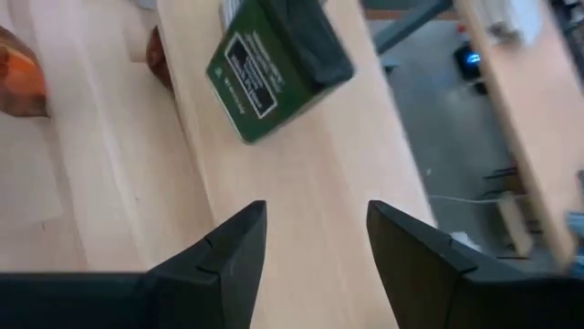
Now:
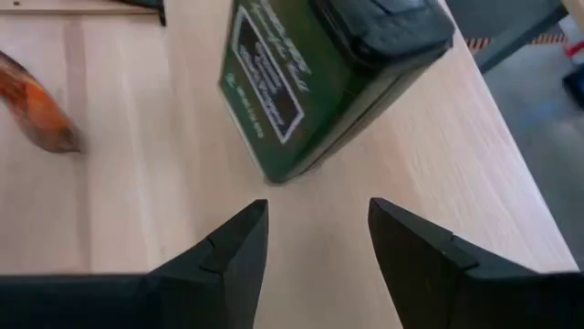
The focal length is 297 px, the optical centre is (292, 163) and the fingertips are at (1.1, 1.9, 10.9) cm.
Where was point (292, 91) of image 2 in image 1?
[270, 90]
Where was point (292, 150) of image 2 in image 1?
[266, 123]
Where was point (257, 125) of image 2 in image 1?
[240, 105]
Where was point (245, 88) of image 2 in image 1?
[232, 80]
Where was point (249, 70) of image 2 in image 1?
[237, 71]
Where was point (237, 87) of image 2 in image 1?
[224, 78]
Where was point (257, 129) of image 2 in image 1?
[240, 108]
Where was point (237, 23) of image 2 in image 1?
[232, 41]
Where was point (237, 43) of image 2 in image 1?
[229, 52]
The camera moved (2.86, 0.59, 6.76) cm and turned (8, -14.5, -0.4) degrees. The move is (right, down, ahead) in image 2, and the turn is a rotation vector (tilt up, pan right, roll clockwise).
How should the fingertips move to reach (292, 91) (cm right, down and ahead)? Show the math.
Same point in image 1: (270, 90)
Lens distortion: small
Without the rotation = (270, 90) rotated by (-8, 14.5, 0.4) degrees = (346, 132)
Disparity in x = 346 − 292 = 54 px
Pixels from centre = 346 − 292 = 54 px
Depth = (focal length × move right − pixels from centre × move ahead) ÷ disparity = (297 × 2.86 − 54 × 6.76) ÷ 54 = (849.42 − 365.04) ÷ 54 = 484.38 ÷ 54 = 9.0 cm
Right of the camera = (x − centre x) × depth ÷ focal length = (292 − 292) × 9.0 ÷ 297 = 0.0 cm
Down from the camera = (y − centre y) × depth ÷ focal length = (91 − 163) × 9.0 ÷ 297 = -2.2 cm
From the fingertips = (right, down, depth) − fingertips = (0.0, -2.2, 9.0) − (1.1, 1.9, 10.9) = (-1.1, -4.1, -1.9) cm
Would closing now pinch that exact spot? no
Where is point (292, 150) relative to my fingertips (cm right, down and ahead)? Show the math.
Same point in image 1: (266, 123)
Lens distortion: small
Without the rotation = (266, 123) rotated by (-8, 14.5, 0.4) degrees = (342, 165)
Disparity in x = 342 − 292 = 50 px
Pixels from centre = 342 − 292 = 50 px
Depth = (focal length × move right − pixels from centre × move ahead) ÷ disparity = (297 × 2.86 − 50 × 6.76) ÷ 50 = (849.42 − 338) ÷ 50 = 511.42 ÷ 50 = 10.2 cm
Right of the camera = (x − centre x) × depth ÷ focal length = (292 − 292) × 10.2 ÷ 297 = 0.0 cm
Down from the camera = (y − centre y) × depth ÷ focal length = (150 − 163) × 10.2 ÷ 297 = -0.4 cm
From the fingertips = (right, down, depth) − fingertips = (0.0, -0.4, 10.2) − (1.1, 1.9, 10.9) = (-1.1, -2.3, -0.7) cm
Would closing now pinch that exact spot? no
